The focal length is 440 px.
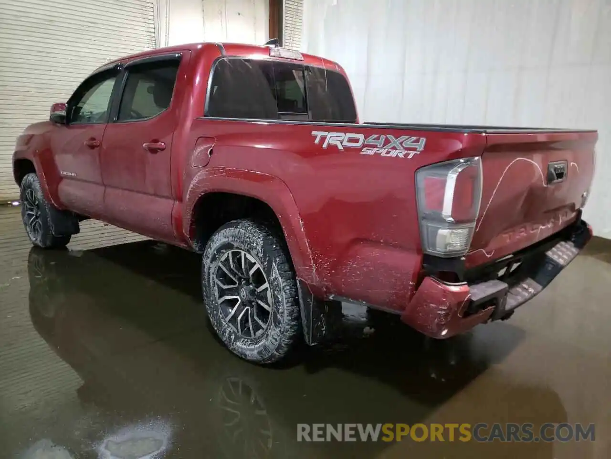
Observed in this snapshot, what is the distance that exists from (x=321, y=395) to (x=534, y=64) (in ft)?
16.0

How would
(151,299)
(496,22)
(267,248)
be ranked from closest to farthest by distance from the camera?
(267,248), (151,299), (496,22)

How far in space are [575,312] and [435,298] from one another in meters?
2.26

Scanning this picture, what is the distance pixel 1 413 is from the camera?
2059mm

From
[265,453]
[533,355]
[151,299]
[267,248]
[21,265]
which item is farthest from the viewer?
[21,265]

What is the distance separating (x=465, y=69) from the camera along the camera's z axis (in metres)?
5.86

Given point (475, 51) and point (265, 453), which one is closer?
point (265, 453)

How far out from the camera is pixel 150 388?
7.38 ft

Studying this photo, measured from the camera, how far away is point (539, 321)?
3105 mm

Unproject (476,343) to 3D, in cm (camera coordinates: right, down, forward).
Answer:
(107, 71, 276)

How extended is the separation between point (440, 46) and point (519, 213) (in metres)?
4.95

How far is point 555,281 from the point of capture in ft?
12.9

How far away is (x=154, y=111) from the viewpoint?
2.91 m

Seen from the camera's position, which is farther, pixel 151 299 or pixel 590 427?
pixel 151 299

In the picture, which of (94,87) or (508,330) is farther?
(94,87)

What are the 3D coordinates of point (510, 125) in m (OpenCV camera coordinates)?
(2.62, -1.32, 5.64)

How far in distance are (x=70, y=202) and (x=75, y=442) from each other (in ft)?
8.14

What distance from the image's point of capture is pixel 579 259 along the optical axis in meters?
4.57

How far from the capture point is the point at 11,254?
434 centimetres

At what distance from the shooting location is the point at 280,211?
2039mm

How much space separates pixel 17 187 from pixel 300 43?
574 centimetres

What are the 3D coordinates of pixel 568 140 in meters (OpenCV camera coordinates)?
(1.24, -0.42, 2.08)

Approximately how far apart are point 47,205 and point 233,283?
261 cm
